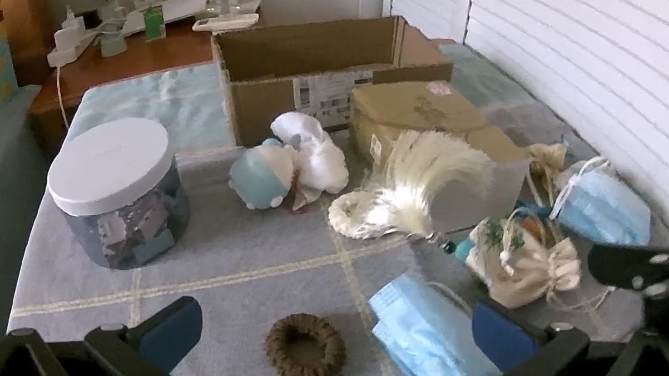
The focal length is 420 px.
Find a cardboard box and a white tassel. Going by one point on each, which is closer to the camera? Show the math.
Cardboard box: at (322, 76), depth ≈ 35.5 cm
White tassel: at (396, 194), depth ≈ 26.1 cm
Compare the depths: 26.1 < 35.5
Answer: white tassel
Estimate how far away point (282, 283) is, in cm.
27.1
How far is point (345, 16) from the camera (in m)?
1.069
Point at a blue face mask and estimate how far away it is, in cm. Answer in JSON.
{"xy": [424, 330], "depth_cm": 20.9}
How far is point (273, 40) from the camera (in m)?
0.447
